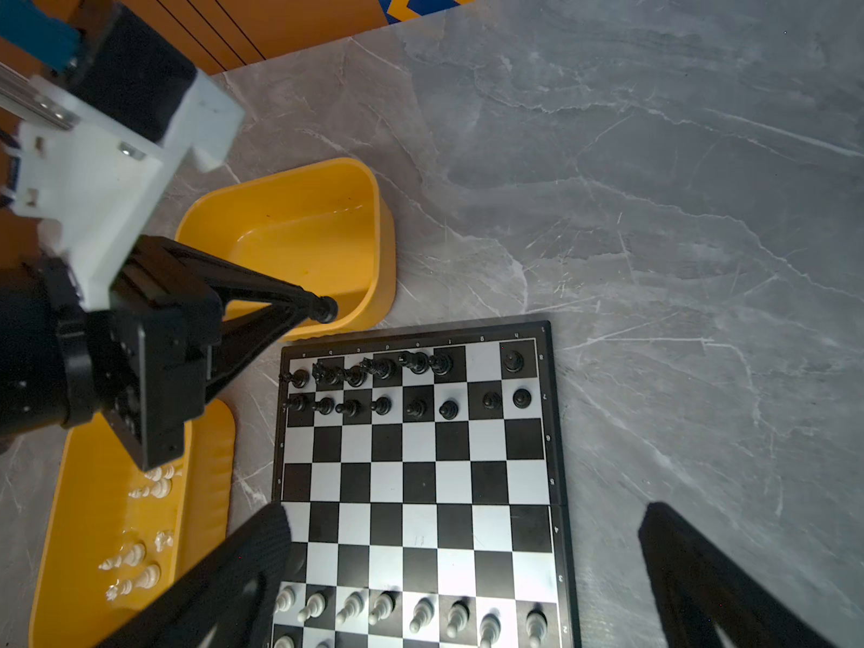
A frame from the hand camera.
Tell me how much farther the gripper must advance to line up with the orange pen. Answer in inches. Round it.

Not found

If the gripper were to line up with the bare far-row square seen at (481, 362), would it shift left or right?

right

